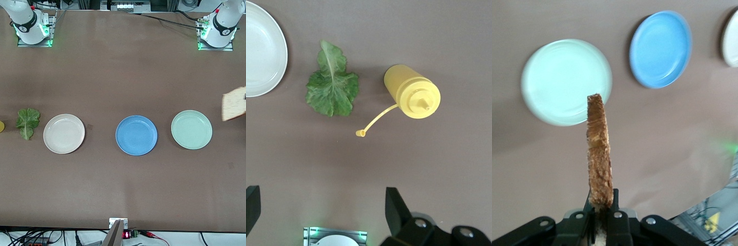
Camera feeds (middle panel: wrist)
* **the lettuce leaf at [332, 86] measured width (centimetres):** 11
* **viewer distance to the yellow squeeze bottle at [413, 91] (centimetres):** 32
* **distance from camera to the lettuce leaf at [332, 86] (centimetres):** 47
